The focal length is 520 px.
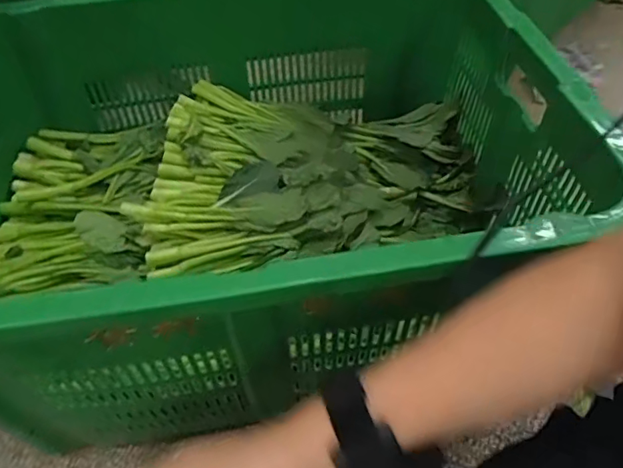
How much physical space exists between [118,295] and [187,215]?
10.00 inches

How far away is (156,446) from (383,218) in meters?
0.403

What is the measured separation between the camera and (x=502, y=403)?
281mm

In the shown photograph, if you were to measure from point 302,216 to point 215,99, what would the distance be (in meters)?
0.245

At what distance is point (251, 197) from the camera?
0.610 m

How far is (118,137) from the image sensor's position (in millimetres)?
748

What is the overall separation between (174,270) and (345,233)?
7.88 inches

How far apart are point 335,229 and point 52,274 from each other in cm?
33.1

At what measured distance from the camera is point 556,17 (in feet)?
3.915

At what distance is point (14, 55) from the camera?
69.5 cm

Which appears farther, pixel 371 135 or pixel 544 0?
pixel 544 0

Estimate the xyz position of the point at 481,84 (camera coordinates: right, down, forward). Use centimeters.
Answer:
(21.2, -18.6, 64.3)

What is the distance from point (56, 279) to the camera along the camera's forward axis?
59.0cm

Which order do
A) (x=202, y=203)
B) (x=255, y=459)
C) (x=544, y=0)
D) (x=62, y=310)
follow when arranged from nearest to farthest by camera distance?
1. (x=255, y=459)
2. (x=62, y=310)
3. (x=202, y=203)
4. (x=544, y=0)

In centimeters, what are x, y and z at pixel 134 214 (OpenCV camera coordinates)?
(-20.1, -2.2, 58.5)

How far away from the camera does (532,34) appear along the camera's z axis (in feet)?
1.816

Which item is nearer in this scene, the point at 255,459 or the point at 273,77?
the point at 255,459

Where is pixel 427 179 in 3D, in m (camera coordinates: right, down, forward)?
(0.163, -0.077, 0.724)

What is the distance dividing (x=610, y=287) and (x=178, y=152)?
50.4 cm

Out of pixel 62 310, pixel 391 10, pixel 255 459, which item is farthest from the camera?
pixel 391 10

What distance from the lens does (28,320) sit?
1.112 feet

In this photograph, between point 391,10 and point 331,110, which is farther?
point 331,110

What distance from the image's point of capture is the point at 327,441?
0.922ft
